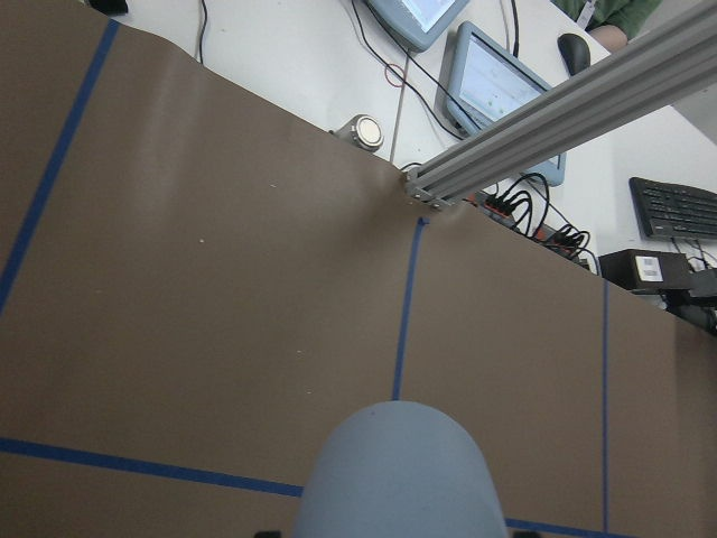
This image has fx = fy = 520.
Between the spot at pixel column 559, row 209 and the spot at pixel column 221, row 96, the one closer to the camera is the spot at pixel column 221, row 96.
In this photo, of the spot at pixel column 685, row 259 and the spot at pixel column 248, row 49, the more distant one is the spot at pixel column 685, row 259.
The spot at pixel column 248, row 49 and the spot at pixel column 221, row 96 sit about 19.7 cm from each other.
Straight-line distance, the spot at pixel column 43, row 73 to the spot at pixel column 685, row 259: 119.9 cm.
